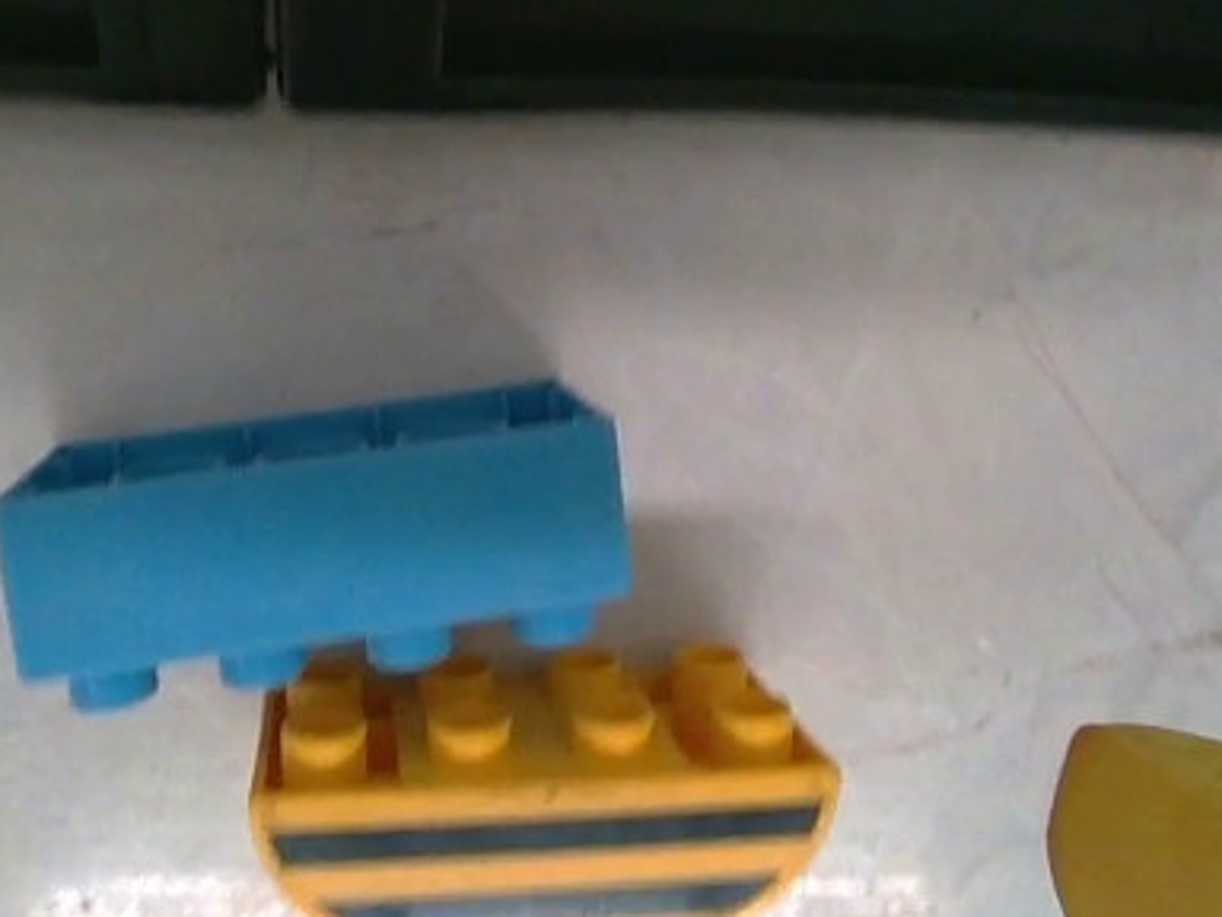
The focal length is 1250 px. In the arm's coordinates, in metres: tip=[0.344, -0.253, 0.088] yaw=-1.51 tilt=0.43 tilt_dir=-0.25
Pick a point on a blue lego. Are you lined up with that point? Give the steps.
Blue lego: pixel (259, 546)
Going straight down, the gripper lands at: (419, 654)
Error right in the image: about -0.016 m
Error up in the image: about 0.012 m
Image right, in the arm's axes = (cos(yaw), sin(yaw)) = (cos(-1.51), sin(-1.51)) = (0.061, -0.998)
Image up, in the arm's axes = (-sin(yaw), cos(yaw)) = (0.998, 0.061)
Move = error right * image right + error up * image up = -0.016 * (0.061, -0.998) + 0.012 * (0.998, 0.061) = (0.011, 0.017) m
New position = tip + move = (0.344, -0.253) + (0.011, 0.017) = (0.355, -0.236) m
Distance to move = sqrt(0.011^2 + 0.017^2) = 0.02025 m
Lined up (within 0.02 m)? 0.02025 >= 0.02, so no
